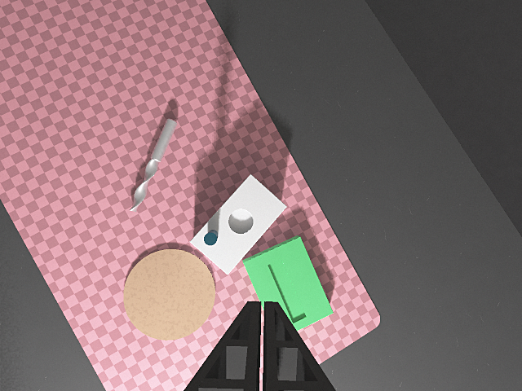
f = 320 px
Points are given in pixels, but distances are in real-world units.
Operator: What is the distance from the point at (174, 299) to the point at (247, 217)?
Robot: 129 millimetres
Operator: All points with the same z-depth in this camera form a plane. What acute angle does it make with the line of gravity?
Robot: 83 degrees
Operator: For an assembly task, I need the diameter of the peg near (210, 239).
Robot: 12 millimetres
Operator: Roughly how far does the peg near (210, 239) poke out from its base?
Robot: 58 millimetres
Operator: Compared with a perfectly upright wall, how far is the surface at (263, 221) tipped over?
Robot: 90 degrees
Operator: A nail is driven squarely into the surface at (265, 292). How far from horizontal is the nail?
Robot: 90 degrees
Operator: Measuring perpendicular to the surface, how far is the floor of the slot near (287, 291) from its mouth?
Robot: 3 millimetres
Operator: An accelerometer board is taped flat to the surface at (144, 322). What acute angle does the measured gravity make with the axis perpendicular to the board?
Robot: 0 degrees
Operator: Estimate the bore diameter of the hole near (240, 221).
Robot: 27 millimetres
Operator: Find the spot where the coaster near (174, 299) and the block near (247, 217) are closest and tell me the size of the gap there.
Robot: 12 millimetres
